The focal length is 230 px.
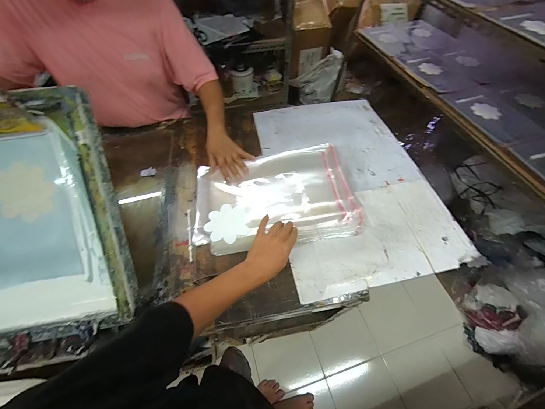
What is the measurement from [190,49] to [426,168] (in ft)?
5.707

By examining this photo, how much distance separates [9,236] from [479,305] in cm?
185.7

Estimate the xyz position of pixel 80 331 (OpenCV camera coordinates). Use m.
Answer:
(-0.377, 0.249, 0.454)

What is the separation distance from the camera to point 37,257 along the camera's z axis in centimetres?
49.4

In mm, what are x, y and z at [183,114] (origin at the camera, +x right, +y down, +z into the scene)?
(-390, -395, 1010)

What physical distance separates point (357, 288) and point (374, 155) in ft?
1.478

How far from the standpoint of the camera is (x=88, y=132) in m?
0.429

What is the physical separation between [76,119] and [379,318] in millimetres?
1434

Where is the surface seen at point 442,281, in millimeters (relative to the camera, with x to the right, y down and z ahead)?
(1020, 462, 1384)

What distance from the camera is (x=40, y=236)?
0.504m

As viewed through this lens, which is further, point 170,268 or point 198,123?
point 198,123

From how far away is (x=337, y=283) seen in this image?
21.25 inches

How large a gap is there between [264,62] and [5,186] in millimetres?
1949

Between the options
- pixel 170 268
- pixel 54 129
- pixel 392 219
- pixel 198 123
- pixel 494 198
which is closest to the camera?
pixel 54 129

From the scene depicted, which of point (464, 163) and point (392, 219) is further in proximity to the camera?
point (464, 163)

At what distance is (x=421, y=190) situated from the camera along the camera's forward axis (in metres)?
0.683

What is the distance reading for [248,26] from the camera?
148.0cm

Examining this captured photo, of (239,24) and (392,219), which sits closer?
(392,219)

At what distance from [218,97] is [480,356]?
1.698 meters

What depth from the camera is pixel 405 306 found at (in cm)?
119.1

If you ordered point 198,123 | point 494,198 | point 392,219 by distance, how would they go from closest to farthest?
point 392,219, point 198,123, point 494,198

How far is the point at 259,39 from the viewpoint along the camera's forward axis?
4.404 ft

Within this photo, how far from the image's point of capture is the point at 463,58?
1.372 m
